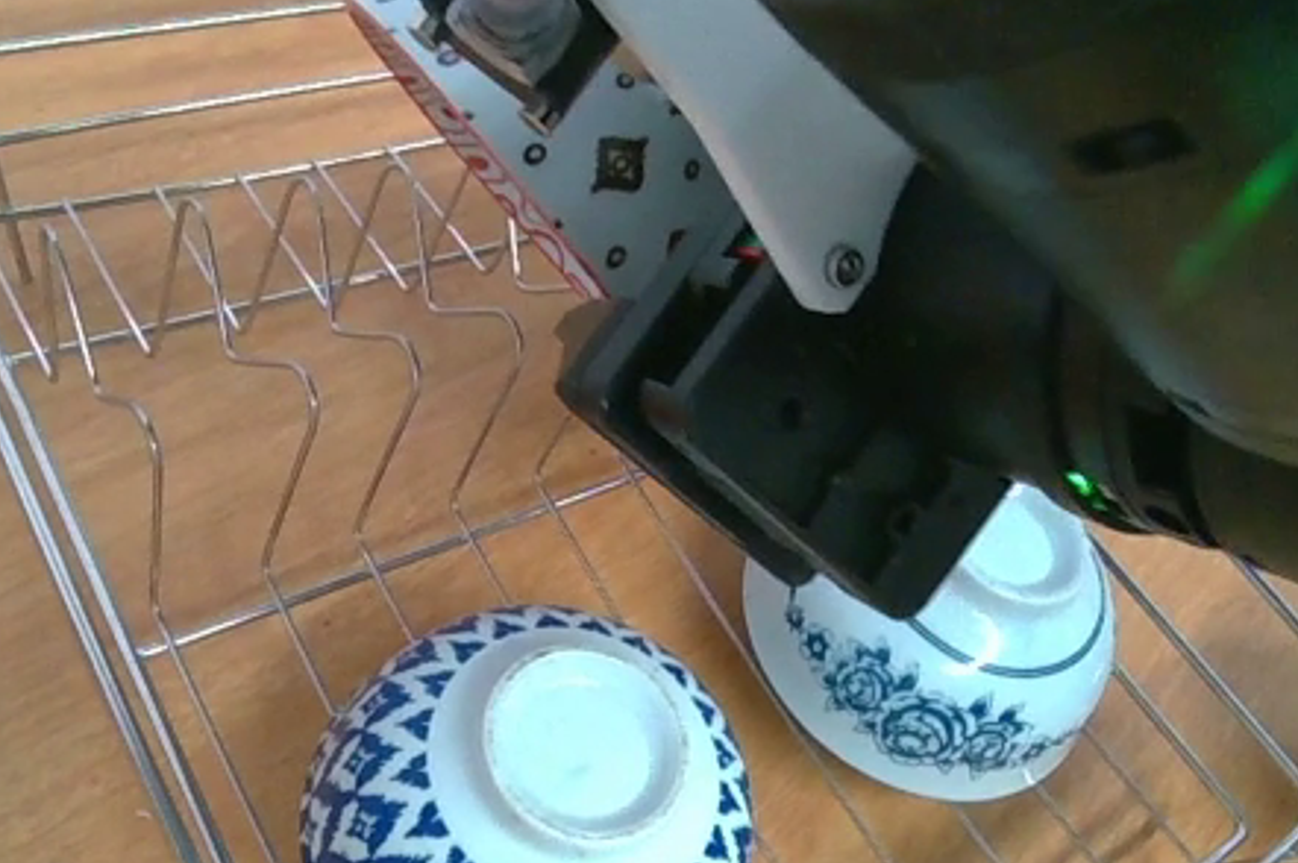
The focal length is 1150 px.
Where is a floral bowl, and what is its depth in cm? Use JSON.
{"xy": [961, 703], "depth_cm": 31.2}
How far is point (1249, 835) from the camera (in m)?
0.386
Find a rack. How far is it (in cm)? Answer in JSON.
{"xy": [251, 324], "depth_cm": 40.6}
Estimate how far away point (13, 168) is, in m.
0.420
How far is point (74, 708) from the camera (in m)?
0.316
